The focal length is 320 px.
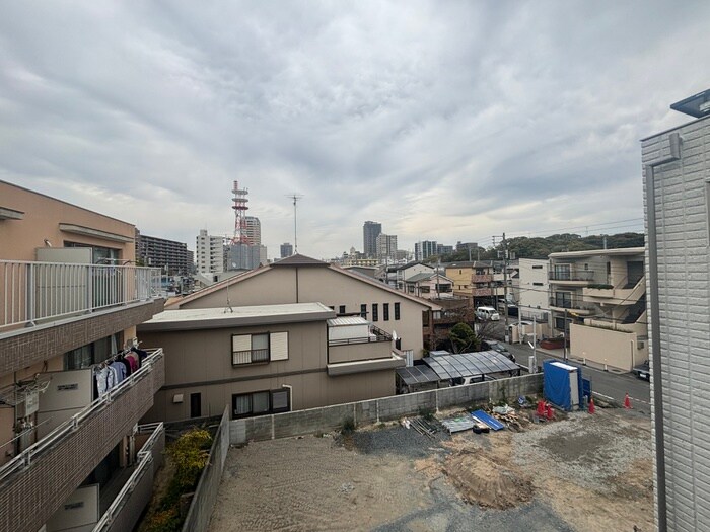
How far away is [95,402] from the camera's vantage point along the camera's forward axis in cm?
512

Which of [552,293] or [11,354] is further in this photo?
[552,293]

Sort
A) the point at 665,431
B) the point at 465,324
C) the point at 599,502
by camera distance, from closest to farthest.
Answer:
the point at 665,431, the point at 599,502, the point at 465,324

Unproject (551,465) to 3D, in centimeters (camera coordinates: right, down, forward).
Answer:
(559, 569, 904)

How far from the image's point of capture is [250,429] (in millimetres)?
10414

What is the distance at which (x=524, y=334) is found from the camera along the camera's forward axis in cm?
2584

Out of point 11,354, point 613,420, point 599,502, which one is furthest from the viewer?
point 613,420

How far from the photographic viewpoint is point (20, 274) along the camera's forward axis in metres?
3.91

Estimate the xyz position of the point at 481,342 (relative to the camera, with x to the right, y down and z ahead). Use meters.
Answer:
(9.08, 5.47, 22.83)

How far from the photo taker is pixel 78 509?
539 centimetres

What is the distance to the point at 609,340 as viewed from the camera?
19562mm

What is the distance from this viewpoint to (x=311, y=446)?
33.4 feet

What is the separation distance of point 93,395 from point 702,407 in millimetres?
9069

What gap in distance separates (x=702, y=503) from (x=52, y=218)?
10558 mm

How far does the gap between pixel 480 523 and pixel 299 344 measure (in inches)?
297

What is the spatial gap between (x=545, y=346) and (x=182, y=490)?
25.1 metres

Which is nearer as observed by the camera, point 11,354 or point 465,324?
point 11,354

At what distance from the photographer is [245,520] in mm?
7047

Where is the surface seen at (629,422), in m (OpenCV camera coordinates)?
(10.13, 5.77, 11.72)

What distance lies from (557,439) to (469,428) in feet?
9.13

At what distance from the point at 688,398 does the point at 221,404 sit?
11984mm

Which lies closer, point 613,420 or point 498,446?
point 498,446

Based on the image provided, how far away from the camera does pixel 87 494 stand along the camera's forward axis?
17.9ft
